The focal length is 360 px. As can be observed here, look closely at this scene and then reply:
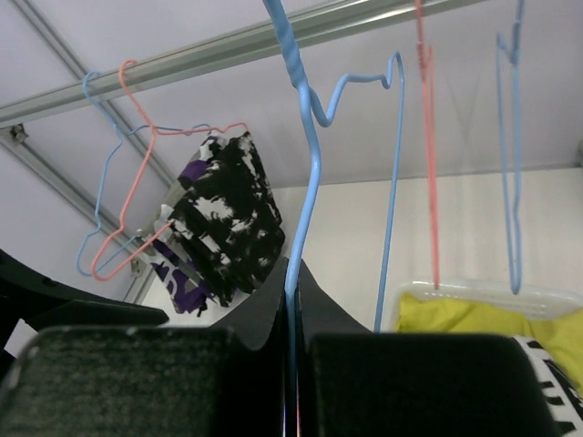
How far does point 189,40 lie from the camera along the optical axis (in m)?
0.739

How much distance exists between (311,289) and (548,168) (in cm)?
84.5

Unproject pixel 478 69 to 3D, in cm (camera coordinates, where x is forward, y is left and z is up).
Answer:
(64.1, -33.3, 27.5)

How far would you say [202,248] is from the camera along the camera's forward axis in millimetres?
598

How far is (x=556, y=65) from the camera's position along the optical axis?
1.982 feet

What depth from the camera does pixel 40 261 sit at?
77.9cm

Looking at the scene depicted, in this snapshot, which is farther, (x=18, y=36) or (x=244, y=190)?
(x=18, y=36)

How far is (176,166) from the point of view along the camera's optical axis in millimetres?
1078

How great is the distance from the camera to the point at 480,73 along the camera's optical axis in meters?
0.646

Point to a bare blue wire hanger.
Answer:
[314,155]

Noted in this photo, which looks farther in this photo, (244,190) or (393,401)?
(244,190)

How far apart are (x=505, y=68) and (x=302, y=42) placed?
17.84 inches

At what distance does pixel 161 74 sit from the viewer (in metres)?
0.458

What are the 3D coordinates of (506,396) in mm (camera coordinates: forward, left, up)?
(31, -18, -15)

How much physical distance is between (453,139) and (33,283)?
30.40 inches

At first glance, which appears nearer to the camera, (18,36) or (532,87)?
(532,87)

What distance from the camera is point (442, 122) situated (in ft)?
2.433

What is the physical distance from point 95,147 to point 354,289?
743 mm
